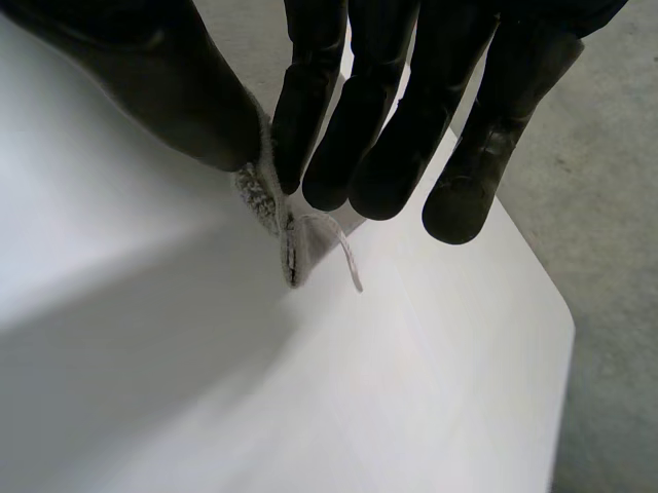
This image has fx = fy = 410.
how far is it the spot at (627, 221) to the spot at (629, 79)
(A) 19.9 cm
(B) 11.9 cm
(A)
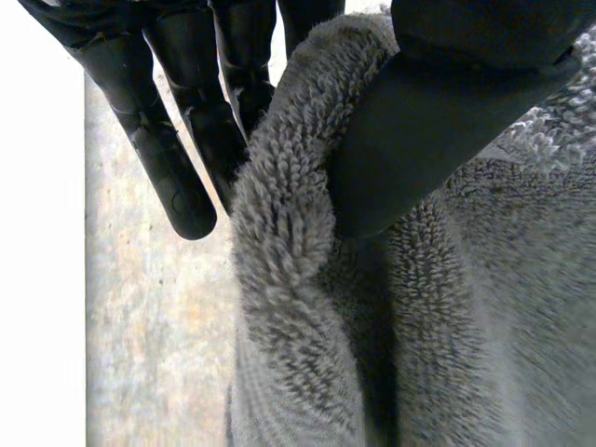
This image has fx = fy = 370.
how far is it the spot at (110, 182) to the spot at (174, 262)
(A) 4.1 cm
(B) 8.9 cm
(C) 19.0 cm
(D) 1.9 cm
(C)
